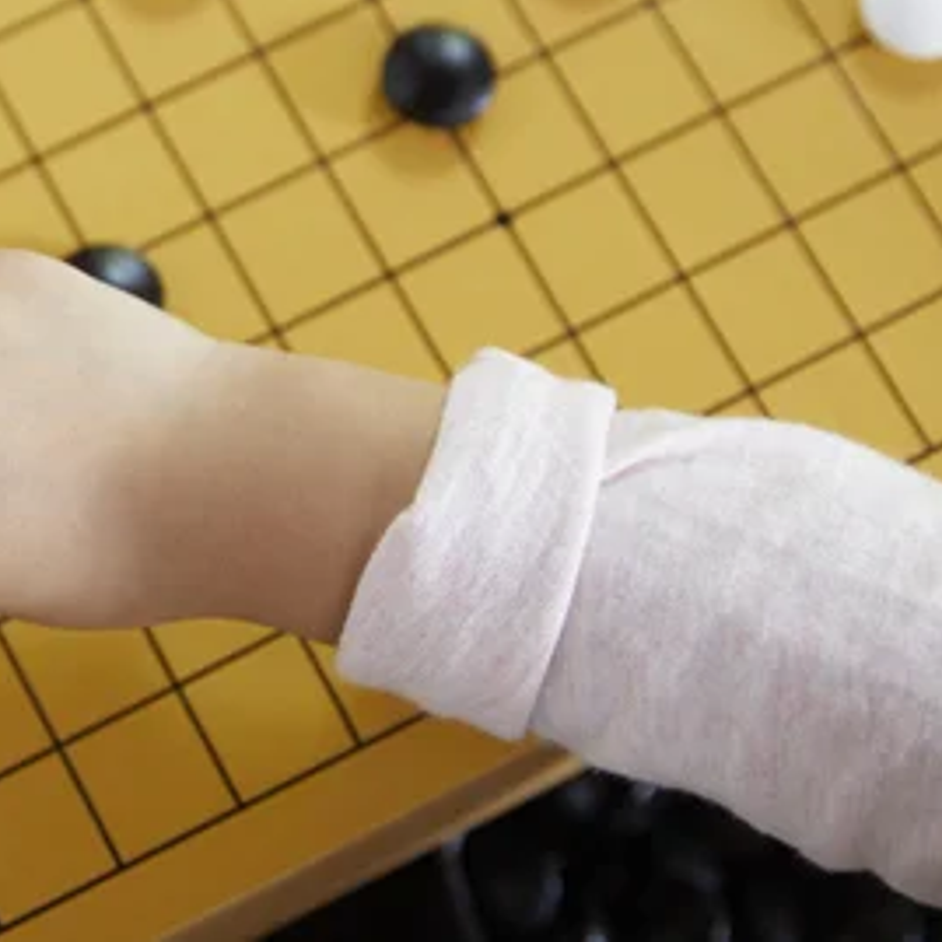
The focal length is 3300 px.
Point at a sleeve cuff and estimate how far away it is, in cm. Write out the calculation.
Pixel: (485, 548)
Edge pixels: (425, 709), (548, 372)
Apparent size = sqrt((548 - 425)^2 + (709 - 372)^2) = 359 px
True size: about 6.5 cm
Distance from the camera = focal length * true size / apparent size = 3300 * 6.5 / 359 = 59.7 cm
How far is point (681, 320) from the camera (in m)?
0.693
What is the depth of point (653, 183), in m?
0.702
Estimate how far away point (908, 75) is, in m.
0.708
